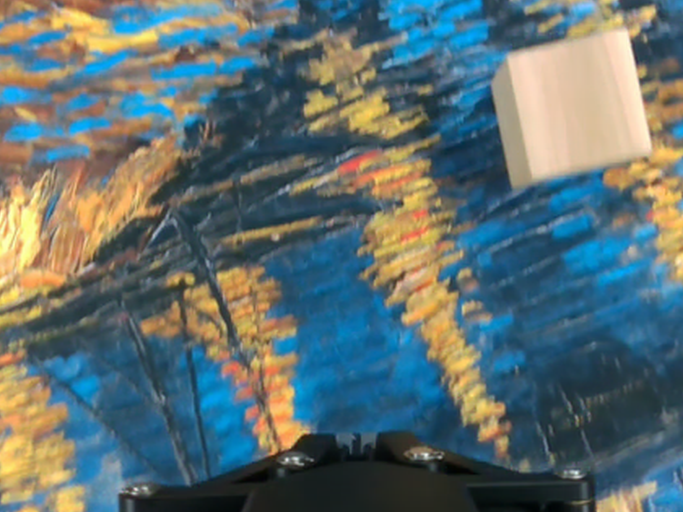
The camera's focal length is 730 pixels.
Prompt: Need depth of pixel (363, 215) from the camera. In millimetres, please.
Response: approx. 415mm

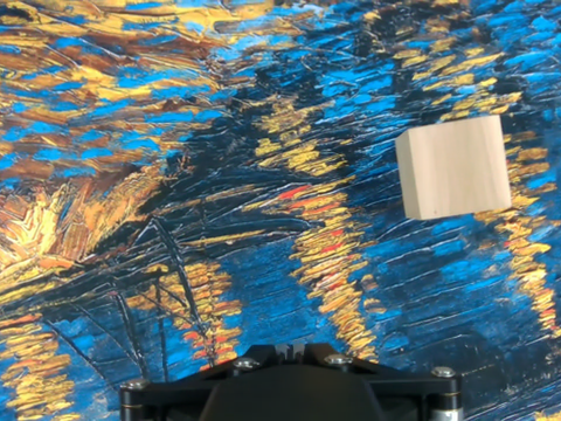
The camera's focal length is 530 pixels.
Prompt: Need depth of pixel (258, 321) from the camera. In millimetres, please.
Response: approx. 410mm

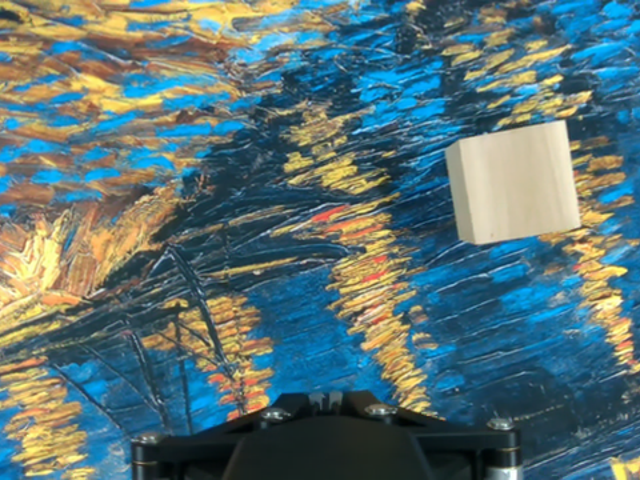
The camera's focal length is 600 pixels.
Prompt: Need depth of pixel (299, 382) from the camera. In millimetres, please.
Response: approx. 410mm

